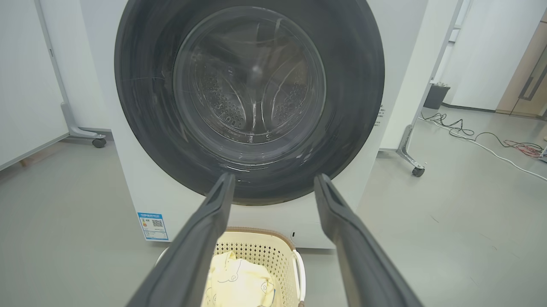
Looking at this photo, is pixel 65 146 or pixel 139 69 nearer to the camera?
pixel 139 69

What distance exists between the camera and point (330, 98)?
0.406 meters

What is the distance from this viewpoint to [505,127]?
7.134 feet

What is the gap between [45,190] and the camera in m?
0.792

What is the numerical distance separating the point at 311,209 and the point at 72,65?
4.205ft

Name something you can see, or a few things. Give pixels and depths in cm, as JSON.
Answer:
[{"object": "cream basket", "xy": [256, 251], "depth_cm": 53.8}, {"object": "white washing machine", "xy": [128, 162], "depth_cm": 47.6}]

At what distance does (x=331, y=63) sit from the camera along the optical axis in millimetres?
371

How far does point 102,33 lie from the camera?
1.159 ft

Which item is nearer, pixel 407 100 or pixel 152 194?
pixel 152 194

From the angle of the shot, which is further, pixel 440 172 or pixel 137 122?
pixel 440 172

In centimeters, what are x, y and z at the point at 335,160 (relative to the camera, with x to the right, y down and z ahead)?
(13.1, 2.6, 43.5)

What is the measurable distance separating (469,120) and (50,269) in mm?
3397

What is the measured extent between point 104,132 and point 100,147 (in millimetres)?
88

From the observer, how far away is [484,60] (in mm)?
2611

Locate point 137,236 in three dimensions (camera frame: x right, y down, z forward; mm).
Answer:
(-419, 276, 642)

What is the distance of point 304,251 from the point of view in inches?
25.56

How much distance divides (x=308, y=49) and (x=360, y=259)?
1.235 ft

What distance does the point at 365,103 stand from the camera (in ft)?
1.252
